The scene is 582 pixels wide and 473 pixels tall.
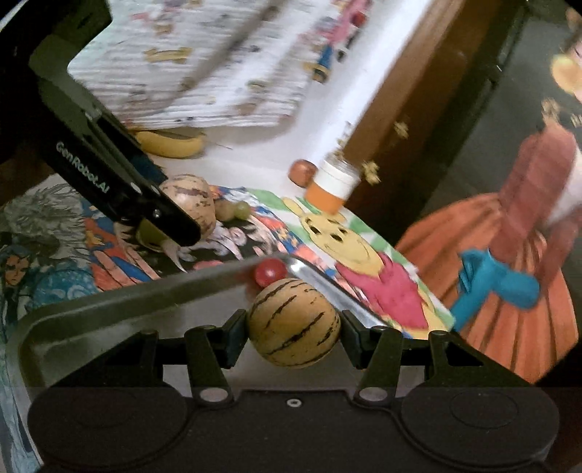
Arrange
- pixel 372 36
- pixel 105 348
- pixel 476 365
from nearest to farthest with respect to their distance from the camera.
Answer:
pixel 476 365 → pixel 105 348 → pixel 372 36

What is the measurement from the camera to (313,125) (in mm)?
593

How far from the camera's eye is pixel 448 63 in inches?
18.53

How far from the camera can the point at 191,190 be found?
0.564 feet

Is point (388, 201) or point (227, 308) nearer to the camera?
point (227, 308)

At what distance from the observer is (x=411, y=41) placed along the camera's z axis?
44.3 cm

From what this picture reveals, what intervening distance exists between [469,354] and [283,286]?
91 millimetres

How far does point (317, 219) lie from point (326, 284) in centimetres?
21.3

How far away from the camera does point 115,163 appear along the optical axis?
3.96 inches

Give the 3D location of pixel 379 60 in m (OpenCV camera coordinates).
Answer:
(0.207, -0.458, 0.513)

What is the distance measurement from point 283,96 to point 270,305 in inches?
18.14

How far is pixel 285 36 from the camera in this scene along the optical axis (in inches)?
14.69

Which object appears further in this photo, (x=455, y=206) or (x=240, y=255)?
(x=455, y=206)

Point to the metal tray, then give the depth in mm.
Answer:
(108, 309), 147 mm

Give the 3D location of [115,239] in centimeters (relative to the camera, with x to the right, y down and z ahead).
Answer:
(-16.0, -1.1, 20.7)

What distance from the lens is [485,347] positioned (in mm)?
560

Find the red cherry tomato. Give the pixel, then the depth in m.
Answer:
(270, 272), 0.254 m

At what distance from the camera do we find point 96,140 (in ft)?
0.310

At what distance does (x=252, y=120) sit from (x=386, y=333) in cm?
47.3
